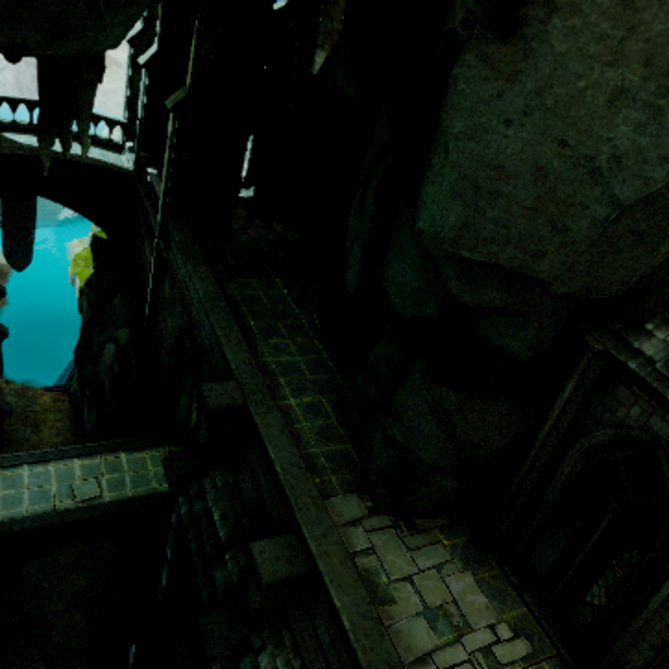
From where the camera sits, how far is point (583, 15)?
22.8 feet

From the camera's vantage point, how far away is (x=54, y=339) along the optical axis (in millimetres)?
36438

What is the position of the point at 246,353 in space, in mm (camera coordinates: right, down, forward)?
(-2415, 450, 16333)

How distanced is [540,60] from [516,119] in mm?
841

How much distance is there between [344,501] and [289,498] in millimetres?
1704

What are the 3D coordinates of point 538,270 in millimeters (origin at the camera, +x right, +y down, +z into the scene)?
(3215, -1046, 9274)

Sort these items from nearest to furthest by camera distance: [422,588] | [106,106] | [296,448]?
[422,588]
[296,448]
[106,106]

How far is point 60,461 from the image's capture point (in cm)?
2135

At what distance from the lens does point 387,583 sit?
12593mm

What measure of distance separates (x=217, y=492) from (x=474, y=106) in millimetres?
10954

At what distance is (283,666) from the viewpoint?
471 inches

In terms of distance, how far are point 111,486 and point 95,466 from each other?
1084 millimetres

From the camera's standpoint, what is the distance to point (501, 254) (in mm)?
9409

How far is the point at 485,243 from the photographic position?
940 centimetres

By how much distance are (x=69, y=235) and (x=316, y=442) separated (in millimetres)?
38357

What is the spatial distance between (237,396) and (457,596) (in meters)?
6.62

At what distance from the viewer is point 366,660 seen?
10.5m

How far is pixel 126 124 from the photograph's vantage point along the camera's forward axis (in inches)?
1114

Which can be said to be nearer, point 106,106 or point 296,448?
point 296,448

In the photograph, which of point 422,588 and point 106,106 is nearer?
point 422,588

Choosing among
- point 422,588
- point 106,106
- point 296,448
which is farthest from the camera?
point 106,106

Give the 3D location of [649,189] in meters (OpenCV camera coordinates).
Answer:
(4.11, -1.92, 7.57)
